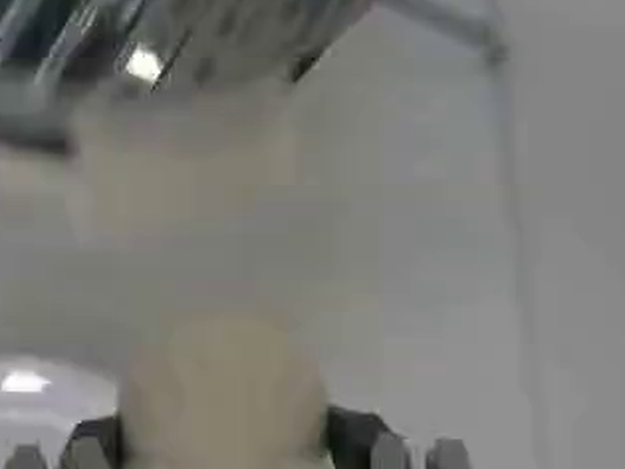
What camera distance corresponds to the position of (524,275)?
0.490 meters

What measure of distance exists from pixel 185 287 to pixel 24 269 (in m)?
0.098

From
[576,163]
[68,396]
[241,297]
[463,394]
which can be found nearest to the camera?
[68,396]

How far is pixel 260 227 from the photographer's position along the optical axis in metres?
0.419

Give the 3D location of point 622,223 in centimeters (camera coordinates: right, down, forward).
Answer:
(22.4, -0.7, 52.3)

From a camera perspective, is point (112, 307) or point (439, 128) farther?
point (439, 128)

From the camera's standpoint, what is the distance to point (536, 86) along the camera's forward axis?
0.514m

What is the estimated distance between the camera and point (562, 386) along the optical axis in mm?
489

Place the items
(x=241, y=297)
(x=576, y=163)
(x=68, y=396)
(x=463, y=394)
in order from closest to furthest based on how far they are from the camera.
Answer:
(x=68, y=396)
(x=241, y=297)
(x=463, y=394)
(x=576, y=163)

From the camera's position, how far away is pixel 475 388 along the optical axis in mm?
463

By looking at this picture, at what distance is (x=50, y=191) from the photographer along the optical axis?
1.218 feet

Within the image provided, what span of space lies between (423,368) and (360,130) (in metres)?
0.166

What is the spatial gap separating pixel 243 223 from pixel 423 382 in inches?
6.39

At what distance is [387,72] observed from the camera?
1.542 ft

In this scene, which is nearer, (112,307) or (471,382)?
(112,307)

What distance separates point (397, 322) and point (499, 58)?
20.9cm

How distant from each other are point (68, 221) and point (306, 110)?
6.84 inches

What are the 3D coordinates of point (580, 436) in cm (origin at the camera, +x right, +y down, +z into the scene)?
(18.7, 14.4, 48.8)

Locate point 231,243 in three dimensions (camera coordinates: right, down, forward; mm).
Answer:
(-53, 6, 410)

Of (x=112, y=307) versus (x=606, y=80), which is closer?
(x=112, y=307)

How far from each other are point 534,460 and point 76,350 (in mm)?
324

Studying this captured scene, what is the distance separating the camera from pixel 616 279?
515 millimetres

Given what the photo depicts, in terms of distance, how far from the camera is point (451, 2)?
1.629 ft
